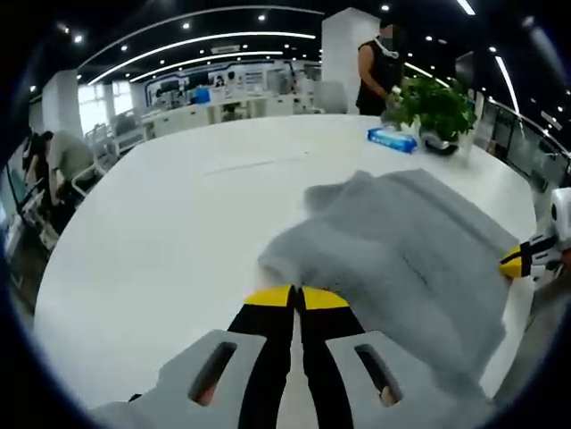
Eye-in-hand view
Which is closest to the camera between the point at (x=354, y=340) and the point at (x=208, y=81)? Answer in a sentence. Of the point at (x=354, y=340) and the point at (x=208, y=81), the shallower in depth is the point at (x=354, y=340).
What's the range from the camera to the point at (x=165, y=185)? Answer in a sentence. The z-distance from the camera to the point at (x=165, y=185) is 35.7 centimetres.
Tell me the distance between the camera and the point at (x=231, y=215). Answer in a sentence. In this image, the depth of the point at (x=231, y=215) is roughly 27.1 centimetres.
Which lies at a shorter distance from the camera: the point at (x=201, y=135) or the point at (x=453, y=248)? Answer in a sentence. Comparing the point at (x=201, y=135) and the point at (x=453, y=248), the smaller distance from the camera belongs to the point at (x=453, y=248).
What's the straight distance from the point at (x=354, y=340) over to the point at (x=370, y=352)? Answer in a sentence. In the real scene, the point at (x=354, y=340) and the point at (x=370, y=352) are separated by 0.9 centimetres, point to point.
depth of the point at (x=370, y=352)
Answer in a sentence. The camera is separated from the point at (x=370, y=352) by 5.3 centimetres.
